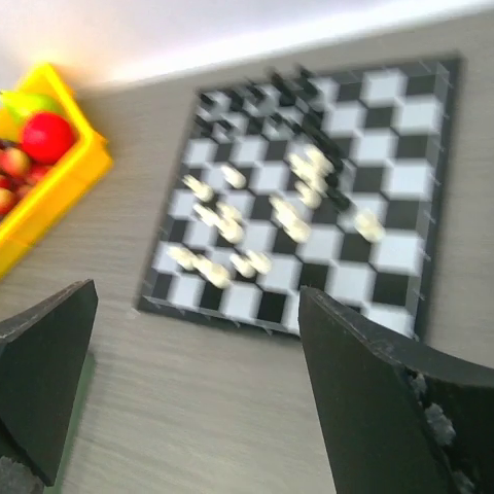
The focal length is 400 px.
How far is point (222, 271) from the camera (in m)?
0.388
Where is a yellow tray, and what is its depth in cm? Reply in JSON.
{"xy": [84, 164], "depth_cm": 52.7}
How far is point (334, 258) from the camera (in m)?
0.344
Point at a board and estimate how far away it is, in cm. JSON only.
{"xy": [387, 115], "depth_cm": 36.6}
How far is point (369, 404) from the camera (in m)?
0.088
